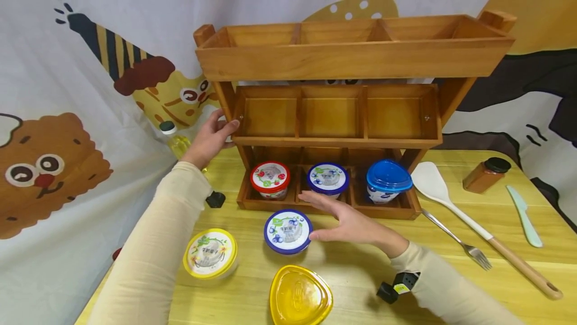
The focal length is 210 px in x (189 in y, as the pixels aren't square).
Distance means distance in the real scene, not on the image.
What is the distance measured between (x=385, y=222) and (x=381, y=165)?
6.11 inches

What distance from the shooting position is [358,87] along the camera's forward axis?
1.388 ft

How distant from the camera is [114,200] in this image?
47.3cm

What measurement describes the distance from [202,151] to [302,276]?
11.12 inches

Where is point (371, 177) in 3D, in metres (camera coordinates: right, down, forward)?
(0.188, 0.037, 0.467)

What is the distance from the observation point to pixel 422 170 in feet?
1.844

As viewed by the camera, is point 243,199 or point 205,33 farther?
point 243,199

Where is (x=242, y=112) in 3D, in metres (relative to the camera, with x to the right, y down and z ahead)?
(-0.098, -0.123, 0.467)

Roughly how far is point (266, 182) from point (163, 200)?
23.4cm

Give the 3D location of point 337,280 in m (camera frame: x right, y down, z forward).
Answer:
(0.101, 0.257, 0.419)

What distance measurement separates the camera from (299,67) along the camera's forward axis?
29.0 cm

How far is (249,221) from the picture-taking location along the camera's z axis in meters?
0.529

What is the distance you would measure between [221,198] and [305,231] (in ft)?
0.582

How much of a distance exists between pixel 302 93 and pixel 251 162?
0.819 ft

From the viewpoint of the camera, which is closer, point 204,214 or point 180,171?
point 180,171

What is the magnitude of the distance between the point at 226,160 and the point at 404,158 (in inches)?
20.39

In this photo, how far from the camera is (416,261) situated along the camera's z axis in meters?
0.313

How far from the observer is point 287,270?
339mm

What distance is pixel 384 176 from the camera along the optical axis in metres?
0.465

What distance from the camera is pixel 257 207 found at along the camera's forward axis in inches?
20.64
